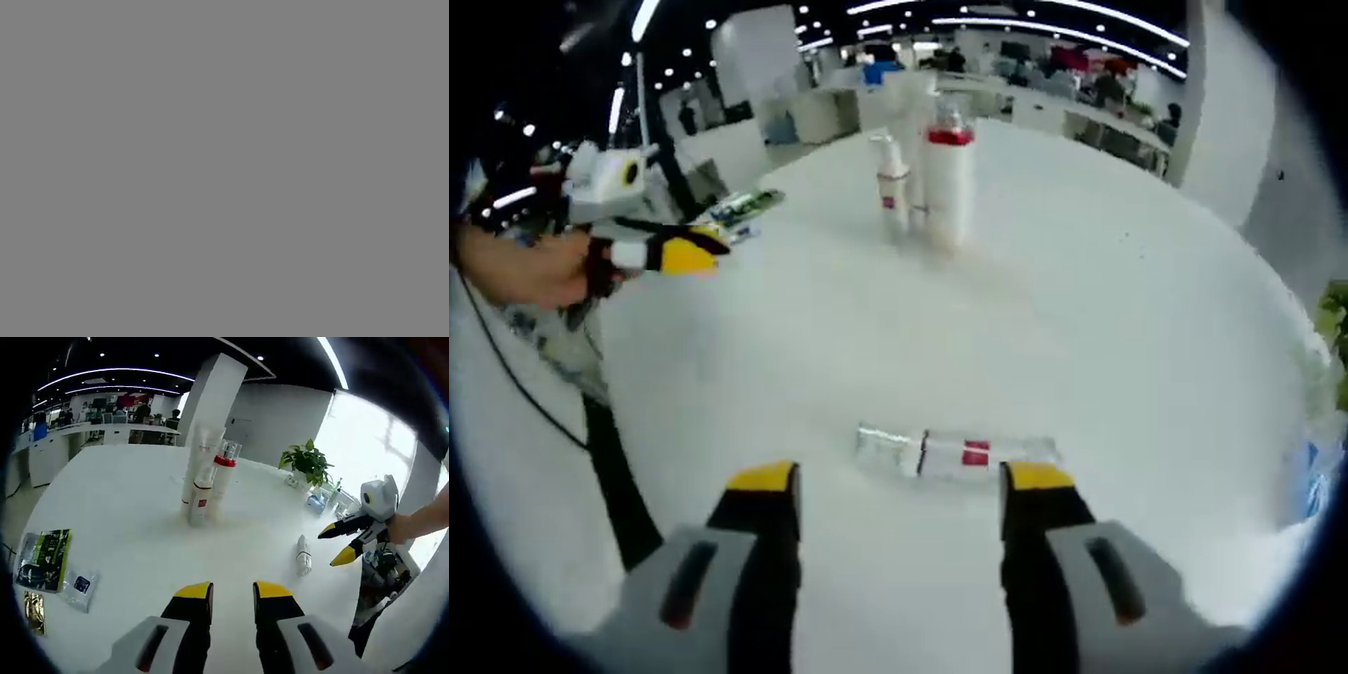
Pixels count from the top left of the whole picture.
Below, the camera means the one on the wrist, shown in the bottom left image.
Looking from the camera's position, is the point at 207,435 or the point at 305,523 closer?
the point at 207,435

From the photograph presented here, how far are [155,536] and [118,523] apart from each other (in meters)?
0.08

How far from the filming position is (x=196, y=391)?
193.9 cm

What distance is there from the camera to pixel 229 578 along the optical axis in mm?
207

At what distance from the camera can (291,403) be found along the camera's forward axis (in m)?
2.05

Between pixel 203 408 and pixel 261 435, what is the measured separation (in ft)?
4.18

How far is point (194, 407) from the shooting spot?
6.598 feet

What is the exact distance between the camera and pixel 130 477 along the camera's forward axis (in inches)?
13.89

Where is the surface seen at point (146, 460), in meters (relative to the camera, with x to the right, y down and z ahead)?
(-0.348, -0.225, 0.505)

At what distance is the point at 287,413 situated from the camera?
217.9cm

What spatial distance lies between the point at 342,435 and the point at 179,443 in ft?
9.37

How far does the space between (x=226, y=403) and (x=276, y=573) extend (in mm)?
2927

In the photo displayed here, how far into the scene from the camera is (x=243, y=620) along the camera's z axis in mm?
154

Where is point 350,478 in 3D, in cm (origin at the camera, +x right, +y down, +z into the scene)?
(180.0, -55.2, 163.6)

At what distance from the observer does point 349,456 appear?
5.207 ft

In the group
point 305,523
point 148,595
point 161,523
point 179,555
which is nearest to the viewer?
point 148,595

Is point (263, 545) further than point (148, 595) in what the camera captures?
Yes
